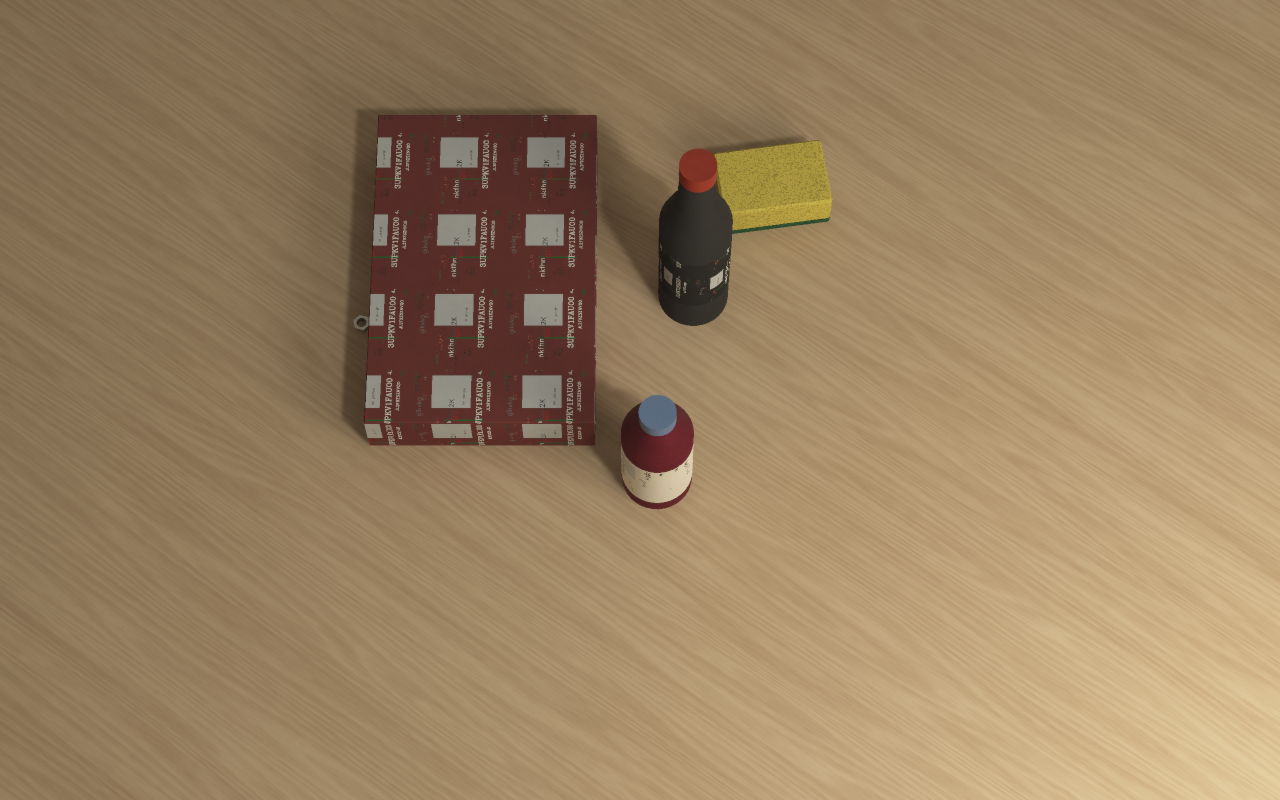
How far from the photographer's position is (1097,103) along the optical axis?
2.311 meters

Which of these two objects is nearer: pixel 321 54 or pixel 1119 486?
pixel 1119 486

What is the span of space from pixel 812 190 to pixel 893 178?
90mm

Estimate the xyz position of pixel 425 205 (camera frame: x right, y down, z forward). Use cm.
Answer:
(-18.3, -16.6, 221.4)

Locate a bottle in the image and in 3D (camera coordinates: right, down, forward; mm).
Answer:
(695, 244), at (45, -125, 2091)

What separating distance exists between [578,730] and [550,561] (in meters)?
0.146

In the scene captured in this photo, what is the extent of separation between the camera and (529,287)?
218.3 centimetres

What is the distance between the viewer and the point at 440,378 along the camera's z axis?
84.65 inches

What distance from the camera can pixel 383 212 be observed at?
7.256ft

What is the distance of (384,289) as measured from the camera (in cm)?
218.3

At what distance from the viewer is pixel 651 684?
2.098 m

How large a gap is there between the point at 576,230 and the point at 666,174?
123mm

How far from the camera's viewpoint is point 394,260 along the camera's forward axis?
2.193m

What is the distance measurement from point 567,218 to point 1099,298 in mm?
462

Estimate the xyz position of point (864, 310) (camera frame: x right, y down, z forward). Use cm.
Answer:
(19.3, -7.7, 223.0)

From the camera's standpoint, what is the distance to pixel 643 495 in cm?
213.5

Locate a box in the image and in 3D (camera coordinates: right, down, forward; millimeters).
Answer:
(483,281), at (-132, -100, 2185)

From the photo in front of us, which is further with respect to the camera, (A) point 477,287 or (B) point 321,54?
(B) point 321,54

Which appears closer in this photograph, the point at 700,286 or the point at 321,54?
the point at 700,286
